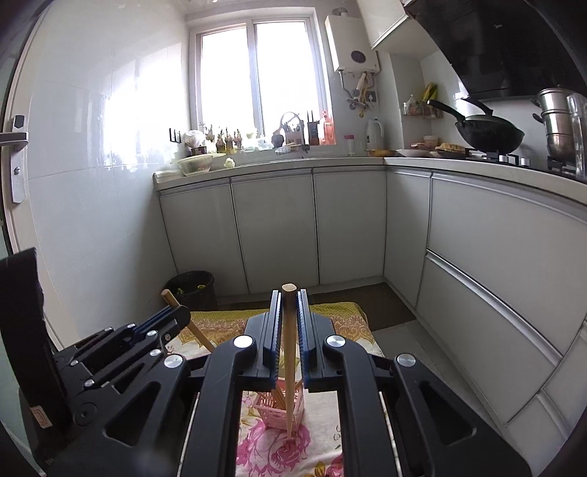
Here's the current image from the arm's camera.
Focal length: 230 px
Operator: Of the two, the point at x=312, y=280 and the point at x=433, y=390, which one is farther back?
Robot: The point at x=312, y=280 sits farther back.
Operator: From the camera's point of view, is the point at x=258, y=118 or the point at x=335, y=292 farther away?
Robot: The point at x=258, y=118 is the more distant one.
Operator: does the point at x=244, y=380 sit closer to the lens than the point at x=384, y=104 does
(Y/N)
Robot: Y
